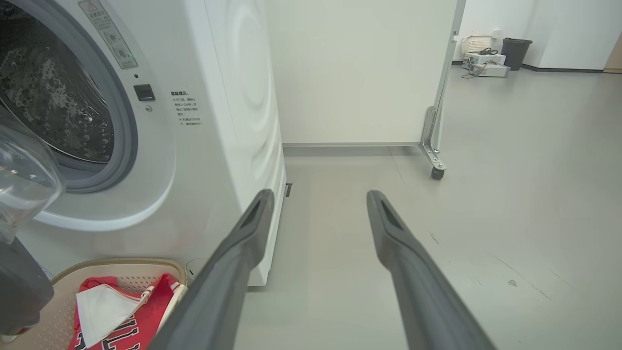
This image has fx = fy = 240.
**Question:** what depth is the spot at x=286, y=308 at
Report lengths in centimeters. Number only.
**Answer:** 52.6

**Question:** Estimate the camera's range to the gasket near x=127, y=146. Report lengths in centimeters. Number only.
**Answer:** 35.0

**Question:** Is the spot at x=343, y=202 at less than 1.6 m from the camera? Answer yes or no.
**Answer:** Yes.

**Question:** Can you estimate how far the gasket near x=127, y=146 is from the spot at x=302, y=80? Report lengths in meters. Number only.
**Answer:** 0.658

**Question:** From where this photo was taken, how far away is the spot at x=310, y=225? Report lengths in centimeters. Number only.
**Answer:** 73.5

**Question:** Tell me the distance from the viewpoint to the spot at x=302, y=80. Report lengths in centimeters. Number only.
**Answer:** 88.1

